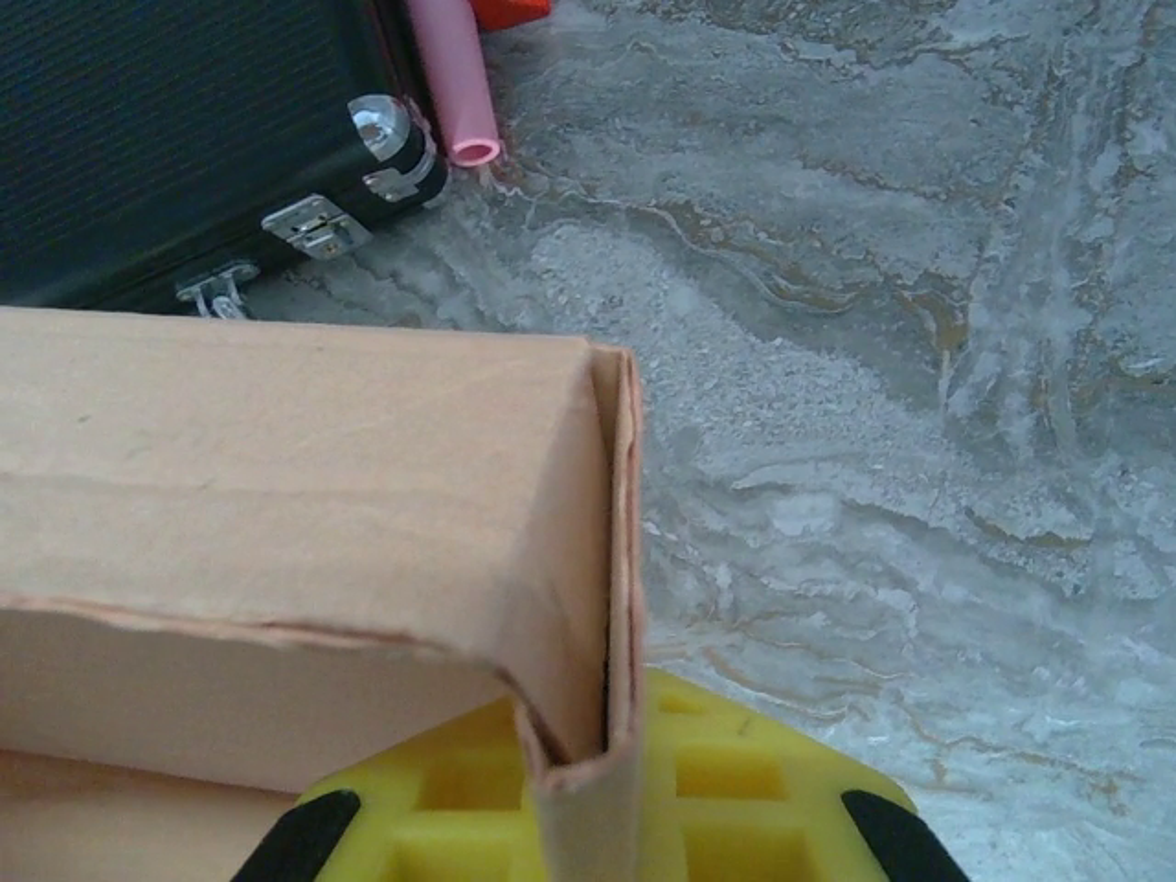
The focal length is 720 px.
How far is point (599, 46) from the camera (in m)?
0.297
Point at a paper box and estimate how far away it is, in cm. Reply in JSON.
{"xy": [291, 542], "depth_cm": 6.6}
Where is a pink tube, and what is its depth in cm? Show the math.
Position in the image: (460, 118)
Edges: (430, 86), (485, 72)
Size in pixels = sqrt((485 - 430)^2 + (86 - 72)^2) = 57 px
True size: about 2.3 cm
Distance from the camera = focal length * true size / size in pixels = 720 * 2.3 / 57 = 29.1 cm
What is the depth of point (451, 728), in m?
0.076
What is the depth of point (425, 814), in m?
0.061
